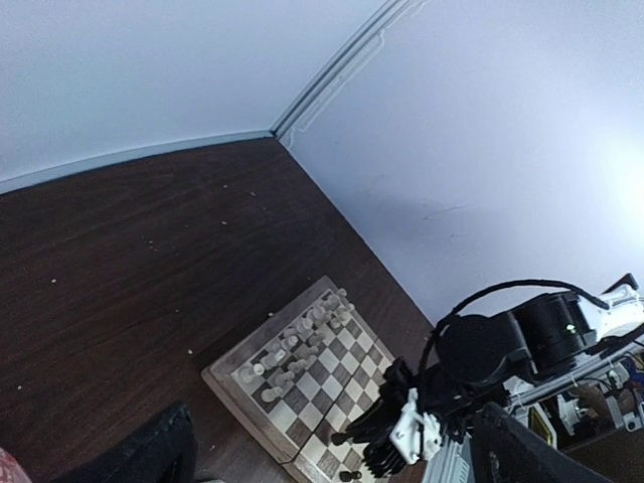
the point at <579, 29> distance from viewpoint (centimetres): 47.4
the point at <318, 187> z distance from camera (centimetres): 79.4
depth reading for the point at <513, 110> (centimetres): 60.3
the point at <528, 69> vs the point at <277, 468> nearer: point at <277, 468>
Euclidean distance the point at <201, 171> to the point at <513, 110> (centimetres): 63.2
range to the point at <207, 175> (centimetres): 55.1
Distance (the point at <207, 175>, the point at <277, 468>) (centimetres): 46.5
